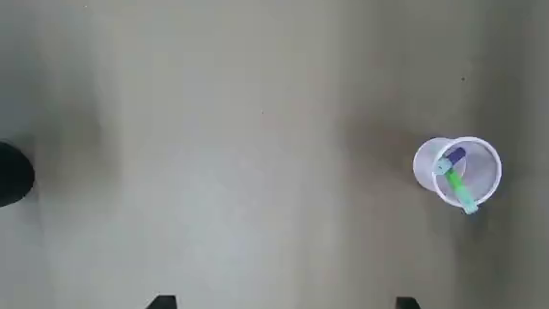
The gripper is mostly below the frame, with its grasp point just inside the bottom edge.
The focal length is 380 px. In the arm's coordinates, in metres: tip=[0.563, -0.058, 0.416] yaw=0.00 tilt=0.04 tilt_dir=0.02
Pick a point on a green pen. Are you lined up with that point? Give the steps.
Green pen: at (460, 190)
Going straight down, the gripper lands at: (297, 180)
Error right in the image ≈ 0.209 m
Error up in the image ≈ -0.002 m
Image right, in the arm's axes = (cos(yaw), sin(yaw)) = (cos(0.00), sin(0.00)) = (1.000, 0.000)
Image up, in the arm's axes = (-sin(yaw), cos(yaw)) = (0.000, 1.000)
Move = error right × image right + error up × image up = 0.209 × (1.000, 0.000) + (-0.002) × (0.000, 1.000) = (0.209, -0.002) m
New position = tip + move = (0.563, -0.058) + (0.209, -0.002) = (0.772, -0.060) m
Length of the move = √(0.209² + (-0.002)²) = 0.209 m
Lined up (within 0.02 m)? 0.209 ≥ 0.02, so no
